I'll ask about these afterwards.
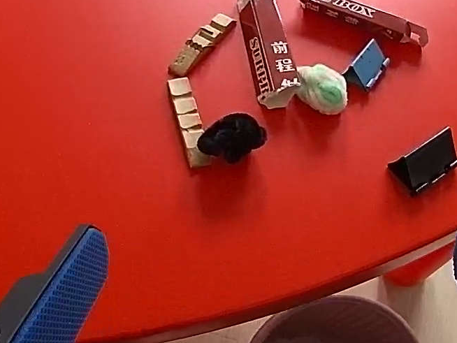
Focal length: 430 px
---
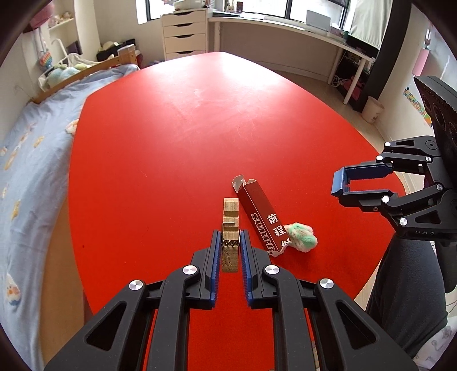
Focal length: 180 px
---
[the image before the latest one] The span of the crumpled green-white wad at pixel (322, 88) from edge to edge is 0.027 m.
